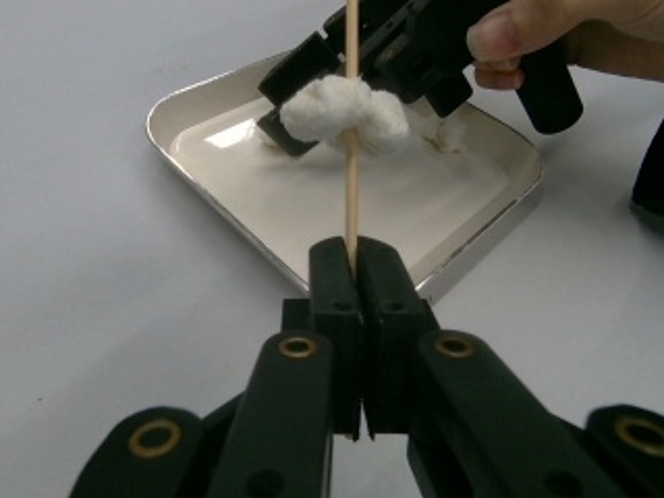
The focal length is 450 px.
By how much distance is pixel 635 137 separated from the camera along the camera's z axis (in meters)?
0.286

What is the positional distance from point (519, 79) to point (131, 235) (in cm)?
18.0

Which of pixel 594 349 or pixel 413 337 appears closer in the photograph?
pixel 413 337

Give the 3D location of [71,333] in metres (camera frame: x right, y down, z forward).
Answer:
(-0.091, 0.029, 0.150)

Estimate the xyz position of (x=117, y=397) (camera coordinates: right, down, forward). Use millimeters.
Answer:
(-69, 48, 140)

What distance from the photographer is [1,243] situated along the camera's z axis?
168mm

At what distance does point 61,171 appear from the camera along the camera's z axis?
19.7 centimetres

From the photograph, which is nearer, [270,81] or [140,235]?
[140,235]

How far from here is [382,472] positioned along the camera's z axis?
13.9cm

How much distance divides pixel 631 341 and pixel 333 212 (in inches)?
5.18

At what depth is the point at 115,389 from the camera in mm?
141

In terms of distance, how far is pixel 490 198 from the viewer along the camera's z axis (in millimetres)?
225

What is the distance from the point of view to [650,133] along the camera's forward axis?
290 millimetres

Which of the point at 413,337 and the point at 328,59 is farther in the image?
the point at 328,59

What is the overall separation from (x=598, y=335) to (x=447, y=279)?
6.3 centimetres

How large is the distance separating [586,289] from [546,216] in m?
0.043

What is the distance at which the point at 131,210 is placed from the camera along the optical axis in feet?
0.620
